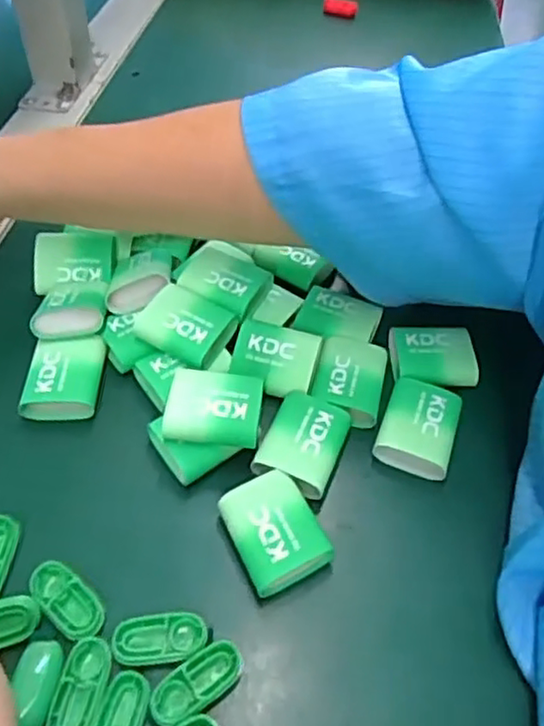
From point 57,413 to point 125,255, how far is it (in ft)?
0.338

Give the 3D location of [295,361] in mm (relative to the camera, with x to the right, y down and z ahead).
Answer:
(12, -2, 334)

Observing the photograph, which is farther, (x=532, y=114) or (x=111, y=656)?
(x=111, y=656)

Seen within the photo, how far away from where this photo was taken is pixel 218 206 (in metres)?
0.311

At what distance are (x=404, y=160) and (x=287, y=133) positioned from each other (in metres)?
0.053

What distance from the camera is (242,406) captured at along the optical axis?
301 mm

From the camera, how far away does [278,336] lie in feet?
1.107

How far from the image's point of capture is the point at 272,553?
0.927 feet

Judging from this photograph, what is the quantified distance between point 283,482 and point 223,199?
0.435ft

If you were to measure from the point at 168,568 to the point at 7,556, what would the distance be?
64 mm

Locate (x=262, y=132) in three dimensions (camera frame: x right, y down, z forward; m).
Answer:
(-0.004, -0.103, 0.280)

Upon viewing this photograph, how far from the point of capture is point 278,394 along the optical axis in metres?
0.336

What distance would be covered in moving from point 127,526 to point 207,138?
0.177 meters

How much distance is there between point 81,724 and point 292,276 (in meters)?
0.227

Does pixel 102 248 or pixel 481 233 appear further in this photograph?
pixel 102 248

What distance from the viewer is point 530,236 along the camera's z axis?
246 millimetres

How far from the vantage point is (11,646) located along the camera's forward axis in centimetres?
26.9

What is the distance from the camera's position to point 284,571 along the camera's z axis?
281 millimetres

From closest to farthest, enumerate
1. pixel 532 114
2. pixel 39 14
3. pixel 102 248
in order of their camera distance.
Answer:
pixel 532 114, pixel 102 248, pixel 39 14

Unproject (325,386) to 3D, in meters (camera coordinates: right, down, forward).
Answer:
(0.027, 0.010, 0.331)

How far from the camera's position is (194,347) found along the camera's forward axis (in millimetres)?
326

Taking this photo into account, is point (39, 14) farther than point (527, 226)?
Yes

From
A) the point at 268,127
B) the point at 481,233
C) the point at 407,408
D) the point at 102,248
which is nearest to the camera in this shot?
the point at 481,233
